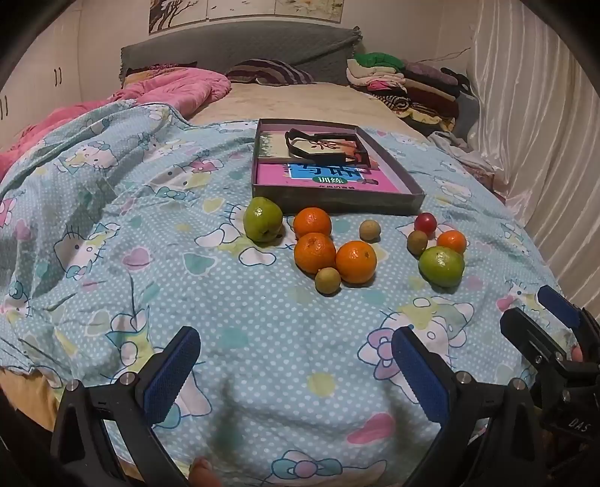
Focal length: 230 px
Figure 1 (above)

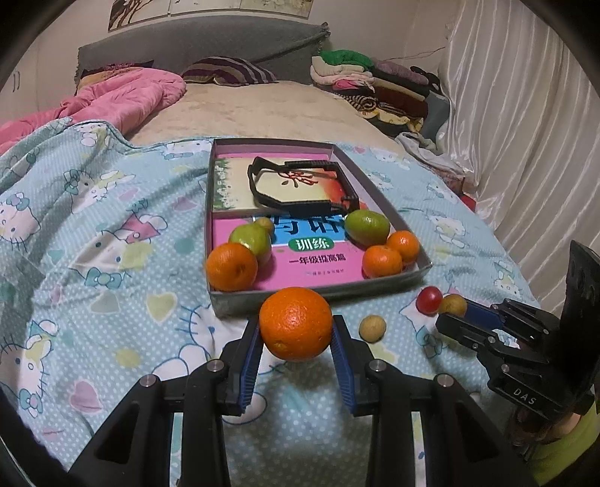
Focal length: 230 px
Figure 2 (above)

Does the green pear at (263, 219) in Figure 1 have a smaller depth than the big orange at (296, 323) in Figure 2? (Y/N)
N

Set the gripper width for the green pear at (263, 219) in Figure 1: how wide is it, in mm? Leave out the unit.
39

